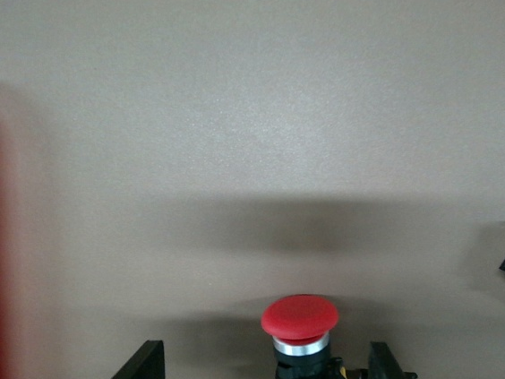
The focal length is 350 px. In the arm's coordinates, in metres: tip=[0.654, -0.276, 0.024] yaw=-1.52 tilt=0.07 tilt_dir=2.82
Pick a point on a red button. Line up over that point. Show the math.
Red button: pixel (297, 319)
Going straight down, the gripper lands at: (268, 344)
Gap right in the image ~ 0.015 m
Gap up in the image ~ 0.011 m
Image right, in the arm's axes = (cos(yaw), sin(yaw)) = (cos(-1.52), sin(-1.52)) = (0.051, -0.999)
Image up, in the arm's axes = (-sin(yaw), cos(yaw)) = (0.999, 0.051)
Move = gap right * image right + gap up * image up = 0.015 * (0.051, -0.999) + 0.011 * (0.999, 0.051) = (0.012, -0.014) m
Goal = tip + move = (0.654, -0.276) + (0.012, -0.014) = (0.666, -0.290) m
Distance to move = sqrt(0.012**2 + (-0.014)**2) = 0.018 m
Lined up already (within 0.02 m)? 0.018 < 0.02, so yes
